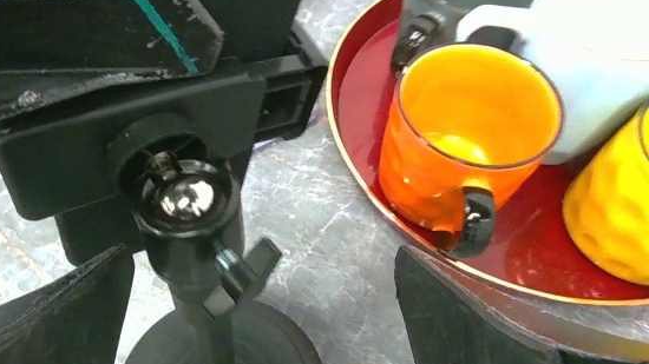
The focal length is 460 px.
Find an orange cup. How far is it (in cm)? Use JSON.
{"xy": [474, 123], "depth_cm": 30.6}
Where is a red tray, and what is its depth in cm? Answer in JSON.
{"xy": [532, 258], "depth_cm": 28.7}
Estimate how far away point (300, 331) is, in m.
0.261
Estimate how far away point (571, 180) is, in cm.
31.3
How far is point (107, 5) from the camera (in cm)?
9.0
